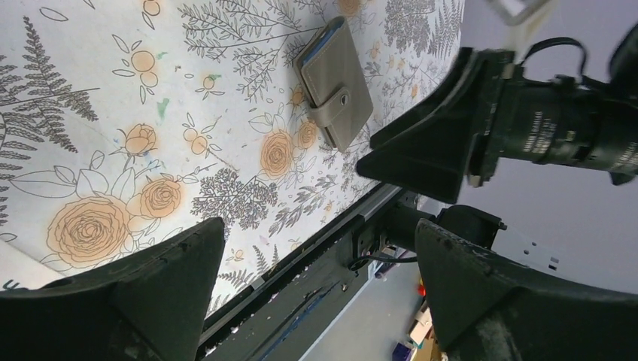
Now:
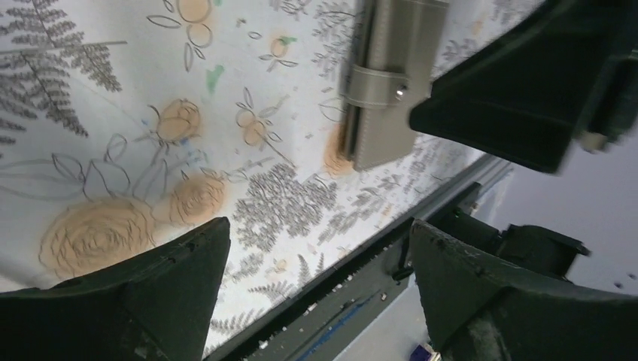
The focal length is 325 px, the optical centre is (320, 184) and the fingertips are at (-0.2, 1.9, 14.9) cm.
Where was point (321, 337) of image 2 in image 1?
[290, 325]
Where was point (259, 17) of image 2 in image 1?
[190, 63]
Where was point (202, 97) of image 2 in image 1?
[155, 121]
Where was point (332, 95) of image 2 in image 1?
[257, 113]
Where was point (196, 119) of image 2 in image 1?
[153, 137]
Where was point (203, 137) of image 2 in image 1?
[160, 149]
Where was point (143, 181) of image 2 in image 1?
[118, 184]
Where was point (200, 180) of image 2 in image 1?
[161, 183]
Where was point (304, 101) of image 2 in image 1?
[235, 119]
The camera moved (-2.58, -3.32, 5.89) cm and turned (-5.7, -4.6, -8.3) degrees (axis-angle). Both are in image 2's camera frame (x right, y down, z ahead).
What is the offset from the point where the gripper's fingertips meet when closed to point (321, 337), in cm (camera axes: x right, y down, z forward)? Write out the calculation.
Match in image 1: (290, 325)
Lens distortion: small
With the camera's turn undone = (290, 325) rotated by (5.7, 4.6, 8.3) degrees = (300, 284)
Parallax in y = 284 − 337 = -53 px
Pixels from centre = 284 − 184 = 100 px
Depth = (focal length × move down − pixels from centre × move ahead) ÷ parallax = (325 × (-3.32) − 100 × 5.89) ÷ (-53) = (-1079 − 589) ÷ (-53) = -1668 ÷ (-53) = 31.5 cm
Right of the camera ≈ 0.1 cm
Down from the camera ≈ 15.0 cm
Offset = (right, down, depth) − fingertips = (0.1, 15.0, 31.5) − (-0.2, 1.9, 14.9) = (0.3, 13.1, 16.6) cm
Is that point where the fingertips would close? no
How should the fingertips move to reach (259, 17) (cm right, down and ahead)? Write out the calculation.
Match in image 1: (190, 63)
Lens distortion: small
With the camera's turn undone = (190, 63) rotated by (5.7, 4.6, 8.3) degrees = (235, 12)
Parallax in x = 235 − 259 = -24 px
Pixels from centre = 235 − 320 = -85 px
Depth = (focal length × move right − pixels from centre × move ahead) ÷ parallax = (325 × (-2.58) − (-85) × 5.89) ÷ (-24) = (-838.5 − (-500.65)) ÷ (-24) = -337.85 ÷ (-24) = 14.1 cm
Right of the camera = (x − centre x) × depth ÷ focal length = (259 − 320) × 14.1 ÷ 325 = -2.6 cm
Down from the camera = (y − centre y) × depth ÷ focal length = (17 − 184) × 14.1 ÷ 325 = -7.2 cm
Offset = (right, down, depth) − fingertips = (-2.6, -7.2, 14.1) − (-0.2, 1.9, 14.9) = (-2.4, -9.1, -0.8) cm
Is that point where the fingertips would close? no
